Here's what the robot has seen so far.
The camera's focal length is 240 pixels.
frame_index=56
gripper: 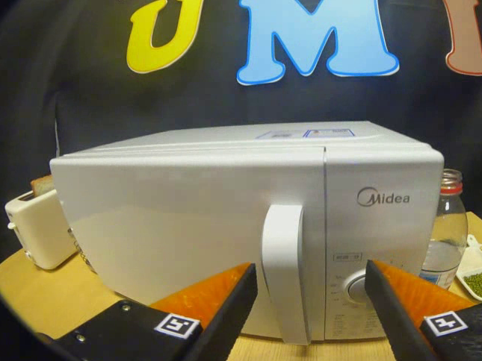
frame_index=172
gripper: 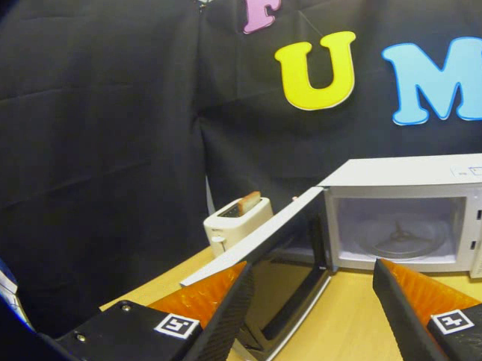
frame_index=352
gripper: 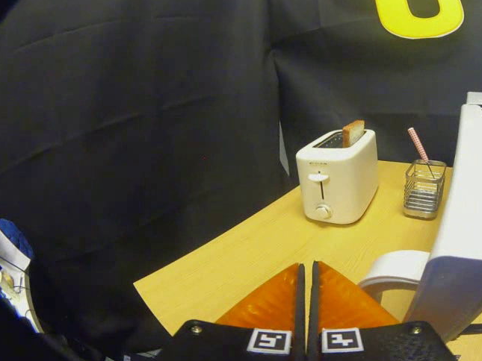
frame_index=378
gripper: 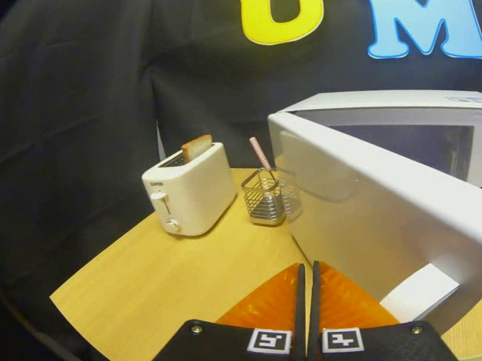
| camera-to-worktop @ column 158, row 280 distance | 40.2 cm |
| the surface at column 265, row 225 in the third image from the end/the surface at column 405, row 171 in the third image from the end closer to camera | the surface at column 265, row 225 in the third image from the end |
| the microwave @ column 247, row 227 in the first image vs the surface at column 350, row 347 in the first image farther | the surface at column 350, row 347 in the first image |
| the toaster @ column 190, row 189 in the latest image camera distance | 47.3 cm |
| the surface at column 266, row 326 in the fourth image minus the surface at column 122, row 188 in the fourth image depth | -77.0 cm |
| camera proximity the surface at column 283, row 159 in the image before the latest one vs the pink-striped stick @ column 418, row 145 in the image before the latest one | the pink-striped stick @ column 418, row 145 in the image before the latest one |
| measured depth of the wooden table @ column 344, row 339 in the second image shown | 30.1 cm |
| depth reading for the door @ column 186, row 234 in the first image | 17.6 cm |
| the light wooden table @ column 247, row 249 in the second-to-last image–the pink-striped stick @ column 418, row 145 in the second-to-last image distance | 43.0 cm |
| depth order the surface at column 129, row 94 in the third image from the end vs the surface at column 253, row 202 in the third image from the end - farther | the surface at column 129, row 94 in the third image from the end |
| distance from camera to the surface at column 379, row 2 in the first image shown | 32.4 cm |
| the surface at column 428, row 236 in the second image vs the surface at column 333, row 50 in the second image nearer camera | the surface at column 428, row 236 in the second image |
